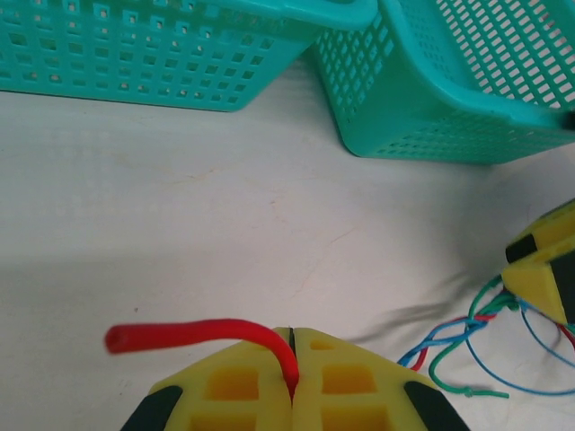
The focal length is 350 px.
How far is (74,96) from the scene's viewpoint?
0.637 ft

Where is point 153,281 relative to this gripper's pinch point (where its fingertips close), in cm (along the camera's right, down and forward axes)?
(-6.7, -0.2, 7.8)

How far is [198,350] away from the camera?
0.165 meters

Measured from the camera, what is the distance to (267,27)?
0.531ft

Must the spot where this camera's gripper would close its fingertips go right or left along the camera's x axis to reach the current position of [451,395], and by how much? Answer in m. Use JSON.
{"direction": "right", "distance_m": 0.096}

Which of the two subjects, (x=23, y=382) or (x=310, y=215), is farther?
(x=310, y=215)

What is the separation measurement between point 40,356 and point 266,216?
0.127 meters

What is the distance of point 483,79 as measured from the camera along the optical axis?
0.373 metres

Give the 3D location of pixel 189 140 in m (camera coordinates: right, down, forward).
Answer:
(-0.061, -0.046, 0.218)

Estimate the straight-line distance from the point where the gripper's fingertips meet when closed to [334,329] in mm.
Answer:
111

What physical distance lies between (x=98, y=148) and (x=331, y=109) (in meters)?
0.176

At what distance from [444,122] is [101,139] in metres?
0.204

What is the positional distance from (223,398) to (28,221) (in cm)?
14.7

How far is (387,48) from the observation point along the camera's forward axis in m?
0.196

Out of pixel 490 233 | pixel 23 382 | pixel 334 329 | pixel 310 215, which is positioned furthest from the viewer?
pixel 490 233

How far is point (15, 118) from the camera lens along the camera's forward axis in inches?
7.12

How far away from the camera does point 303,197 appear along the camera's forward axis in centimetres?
23.3

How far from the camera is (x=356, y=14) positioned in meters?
0.159

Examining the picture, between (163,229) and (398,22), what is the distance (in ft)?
0.521

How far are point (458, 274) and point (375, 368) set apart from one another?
0.709ft

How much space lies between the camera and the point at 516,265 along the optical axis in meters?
0.215

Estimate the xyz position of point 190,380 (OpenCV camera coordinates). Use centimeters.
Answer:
(-1.8, 3.1, 6.6)

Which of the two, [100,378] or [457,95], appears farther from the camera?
[457,95]

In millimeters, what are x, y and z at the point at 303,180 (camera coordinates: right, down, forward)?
(10, -23, 239)

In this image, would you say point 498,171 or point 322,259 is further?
point 498,171

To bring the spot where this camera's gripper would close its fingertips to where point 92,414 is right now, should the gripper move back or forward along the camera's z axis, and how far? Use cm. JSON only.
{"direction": "forward", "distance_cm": 4.6}

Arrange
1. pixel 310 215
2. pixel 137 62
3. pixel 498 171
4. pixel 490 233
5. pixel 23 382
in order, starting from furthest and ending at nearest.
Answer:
pixel 498 171, pixel 490 233, pixel 310 215, pixel 137 62, pixel 23 382
